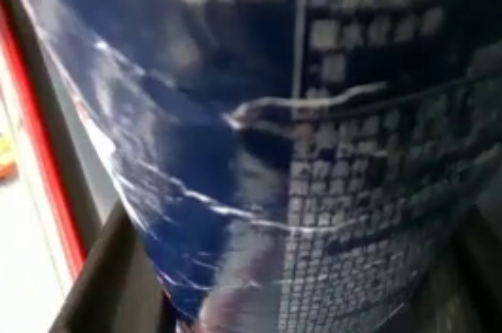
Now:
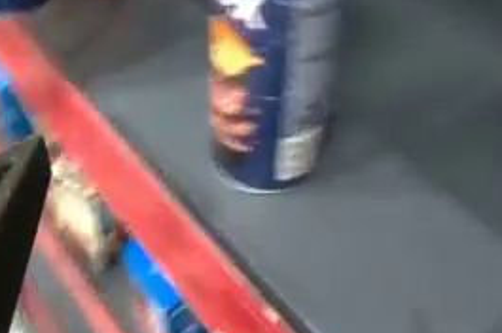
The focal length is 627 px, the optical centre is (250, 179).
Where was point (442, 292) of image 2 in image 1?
out of view
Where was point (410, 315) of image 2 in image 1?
out of view
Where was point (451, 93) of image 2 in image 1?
out of view
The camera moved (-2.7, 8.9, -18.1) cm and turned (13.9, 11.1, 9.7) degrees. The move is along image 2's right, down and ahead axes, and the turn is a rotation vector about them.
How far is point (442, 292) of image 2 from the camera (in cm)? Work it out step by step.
In image 1: out of view, so can't triangulate
Depth ~ 31.8 cm
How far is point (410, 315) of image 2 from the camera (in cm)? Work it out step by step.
In image 1: out of view, so can't triangulate
Depth ~ 31.0 cm
